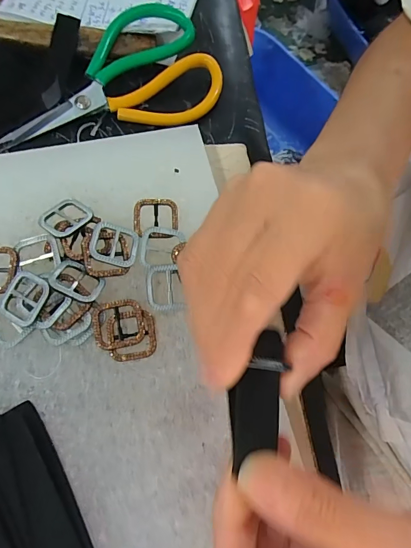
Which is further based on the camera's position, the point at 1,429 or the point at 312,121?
the point at 312,121

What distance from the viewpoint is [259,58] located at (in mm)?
1151

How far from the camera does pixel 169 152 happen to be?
0.254m

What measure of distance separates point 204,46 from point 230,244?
0.948 ft

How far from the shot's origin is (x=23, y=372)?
0.204 metres

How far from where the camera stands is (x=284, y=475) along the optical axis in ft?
0.434

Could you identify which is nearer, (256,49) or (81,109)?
(81,109)

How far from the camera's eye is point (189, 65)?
0.323 m

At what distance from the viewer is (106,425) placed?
0.653 feet

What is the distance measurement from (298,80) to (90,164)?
1.143 meters

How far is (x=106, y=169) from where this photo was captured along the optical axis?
247mm

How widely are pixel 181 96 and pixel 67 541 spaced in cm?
33.0

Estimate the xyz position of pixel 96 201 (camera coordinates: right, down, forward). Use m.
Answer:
(-0.072, -0.048, 0.239)

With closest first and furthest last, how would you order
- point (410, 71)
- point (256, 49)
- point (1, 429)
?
point (1, 429)
point (410, 71)
point (256, 49)

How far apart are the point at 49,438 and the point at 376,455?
0.279 metres

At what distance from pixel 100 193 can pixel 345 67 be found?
1526mm

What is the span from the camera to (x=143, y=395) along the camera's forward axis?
0.206 m

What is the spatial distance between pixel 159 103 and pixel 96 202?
0.437ft

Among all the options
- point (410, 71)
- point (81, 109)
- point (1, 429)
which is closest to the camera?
point (1, 429)

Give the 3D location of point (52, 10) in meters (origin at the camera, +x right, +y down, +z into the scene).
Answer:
(-0.140, -0.240, 0.333)

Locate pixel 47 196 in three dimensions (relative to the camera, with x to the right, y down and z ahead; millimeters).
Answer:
(-102, -50, 235)

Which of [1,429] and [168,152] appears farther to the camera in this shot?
[168,152]

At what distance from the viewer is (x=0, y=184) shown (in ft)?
0.775
